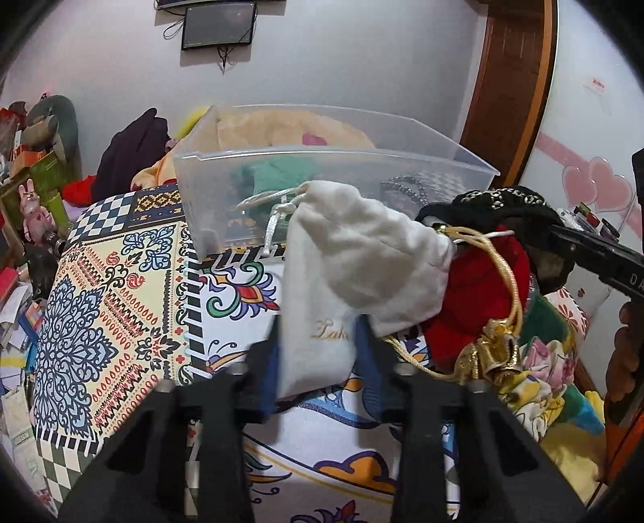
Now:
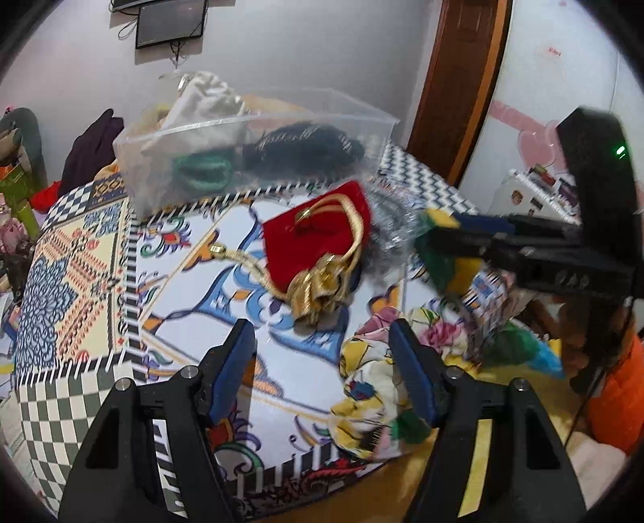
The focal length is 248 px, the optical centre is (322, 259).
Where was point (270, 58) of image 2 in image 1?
[320, 73]
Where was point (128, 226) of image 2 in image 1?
[184, 264]
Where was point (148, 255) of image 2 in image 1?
[218, 314]
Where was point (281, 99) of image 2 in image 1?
[361, 124]
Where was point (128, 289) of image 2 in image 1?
[193, 360]
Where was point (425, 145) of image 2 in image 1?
hidden
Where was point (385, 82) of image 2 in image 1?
[432, 106]
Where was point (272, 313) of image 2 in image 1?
hidden
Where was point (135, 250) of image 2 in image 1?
[198, 302]
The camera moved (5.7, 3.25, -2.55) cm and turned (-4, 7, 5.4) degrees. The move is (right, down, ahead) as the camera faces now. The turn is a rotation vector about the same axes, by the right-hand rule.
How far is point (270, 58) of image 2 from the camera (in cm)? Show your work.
Match in image 1: (320, 73)
Lens distortion: too large to triangulate
Estimated depth ~ 117.5 cm
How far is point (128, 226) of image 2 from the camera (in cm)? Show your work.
Match in image 1: (184, 264)
Lens distortion: too large to triangulate
Estimated depth ~ 16.8 cm
